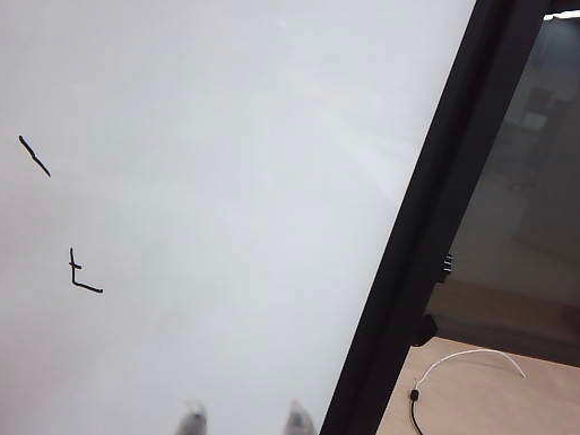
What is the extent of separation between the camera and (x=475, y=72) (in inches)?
11.89

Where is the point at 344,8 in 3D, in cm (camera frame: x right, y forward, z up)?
(3.1, 29.6, 11.9)

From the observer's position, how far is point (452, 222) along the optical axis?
32.6 centimetres

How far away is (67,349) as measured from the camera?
359 millimetres

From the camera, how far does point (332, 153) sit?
0.324 meters

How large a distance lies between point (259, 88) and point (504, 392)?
212.5cm

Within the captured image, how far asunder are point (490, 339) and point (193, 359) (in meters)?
2.298

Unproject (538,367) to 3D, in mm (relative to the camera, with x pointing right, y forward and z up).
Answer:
(1133, 2341, -685)

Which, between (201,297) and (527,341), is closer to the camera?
(201,297)

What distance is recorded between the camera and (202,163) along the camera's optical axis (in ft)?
1.056

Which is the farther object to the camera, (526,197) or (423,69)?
(526,197)

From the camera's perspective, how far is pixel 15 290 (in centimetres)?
34.3

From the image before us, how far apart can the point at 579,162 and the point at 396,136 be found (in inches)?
85.66

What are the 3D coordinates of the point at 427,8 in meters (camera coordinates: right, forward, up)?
(0.079, 0.298, 0.120)

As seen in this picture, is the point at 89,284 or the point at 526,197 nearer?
the point at 89,284

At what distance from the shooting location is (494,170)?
7.022 ft

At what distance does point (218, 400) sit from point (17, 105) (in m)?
0.240

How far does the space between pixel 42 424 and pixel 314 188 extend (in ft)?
0.869

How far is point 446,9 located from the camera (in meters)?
0.299

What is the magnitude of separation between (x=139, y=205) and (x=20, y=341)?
13.2 centimetres

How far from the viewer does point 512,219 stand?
2.218 metres
